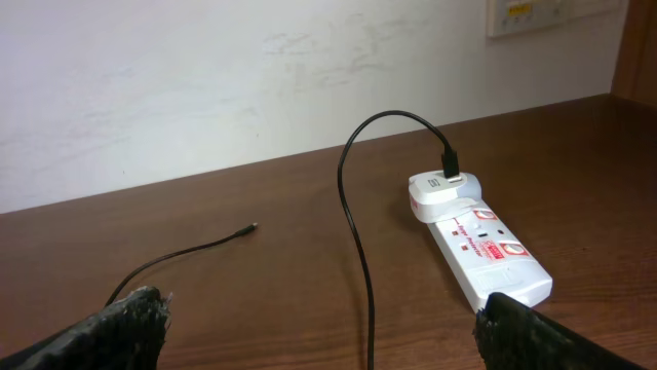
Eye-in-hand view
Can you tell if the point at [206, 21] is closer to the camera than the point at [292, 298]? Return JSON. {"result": false}
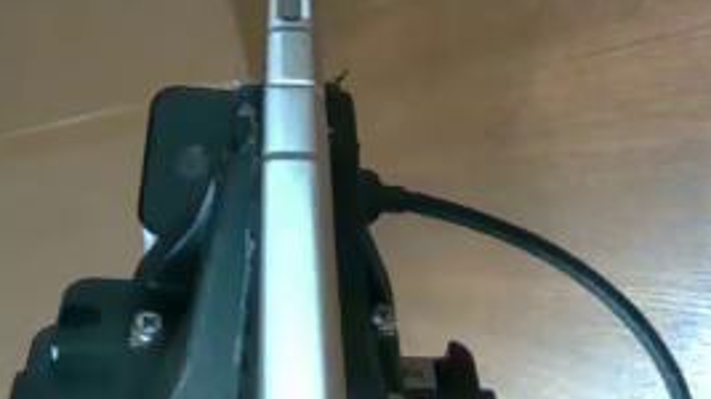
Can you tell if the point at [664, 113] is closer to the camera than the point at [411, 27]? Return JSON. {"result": true}
